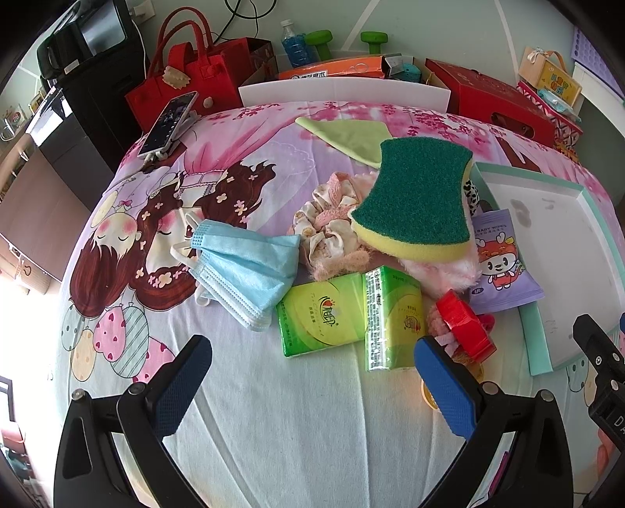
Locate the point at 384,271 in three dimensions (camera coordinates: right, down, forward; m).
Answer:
(0.045, 0.002, 0.144)

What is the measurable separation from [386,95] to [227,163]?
312 millimetres

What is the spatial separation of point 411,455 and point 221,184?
0.323 meters

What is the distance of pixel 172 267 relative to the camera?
0.214 m

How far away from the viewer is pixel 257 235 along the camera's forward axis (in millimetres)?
176

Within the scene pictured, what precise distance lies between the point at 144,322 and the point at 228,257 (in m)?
0.119

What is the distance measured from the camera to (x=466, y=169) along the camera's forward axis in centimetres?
13.4

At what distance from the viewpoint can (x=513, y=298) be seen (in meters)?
0.124

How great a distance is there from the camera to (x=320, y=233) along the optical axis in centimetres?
17.7

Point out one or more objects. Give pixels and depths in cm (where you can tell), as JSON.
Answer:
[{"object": "red tape roll", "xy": [465, 327], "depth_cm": 12.1}, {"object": "blue face mask", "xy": [245, 265], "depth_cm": 16.6}, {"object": "green cloth", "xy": [348, 133], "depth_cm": 28.3}, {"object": "stand", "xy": [185, 124]}, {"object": "bottle", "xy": [293, 43]}, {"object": "pink fluffy cloth", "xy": [441, 269]}]

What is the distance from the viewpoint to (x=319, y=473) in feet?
0.403

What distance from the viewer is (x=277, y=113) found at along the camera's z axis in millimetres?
333

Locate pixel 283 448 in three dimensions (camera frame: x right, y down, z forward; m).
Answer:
(-0.020, 0.127, 0.135)

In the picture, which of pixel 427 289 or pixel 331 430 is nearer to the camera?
pixel 331 430

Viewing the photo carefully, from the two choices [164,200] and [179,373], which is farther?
[164,200]

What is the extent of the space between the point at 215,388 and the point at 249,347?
4.4cm

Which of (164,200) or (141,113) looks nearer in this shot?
(164,200)

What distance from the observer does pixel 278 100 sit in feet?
1.237
